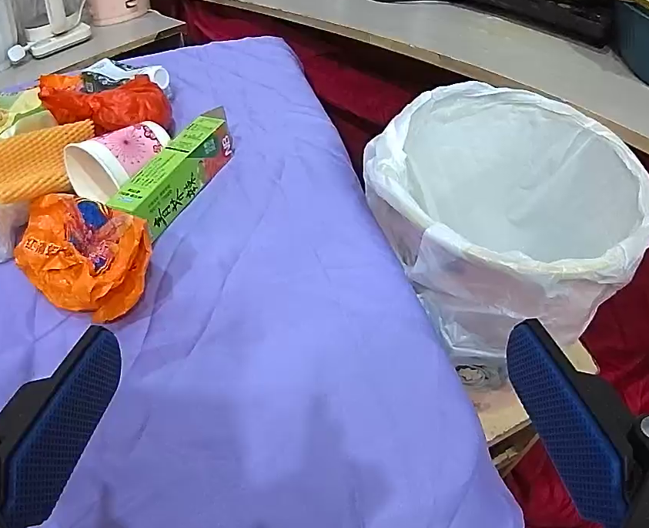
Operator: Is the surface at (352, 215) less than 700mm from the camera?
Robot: Yep
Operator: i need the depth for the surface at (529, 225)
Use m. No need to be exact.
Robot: Depth: 0.52m.
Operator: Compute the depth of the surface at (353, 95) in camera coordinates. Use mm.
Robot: Estimated at 735mm.
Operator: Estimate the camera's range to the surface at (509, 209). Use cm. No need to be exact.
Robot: Approximately 53cm.
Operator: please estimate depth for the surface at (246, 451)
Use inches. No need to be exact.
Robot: Roughly 10in.
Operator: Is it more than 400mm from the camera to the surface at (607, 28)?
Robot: Yep
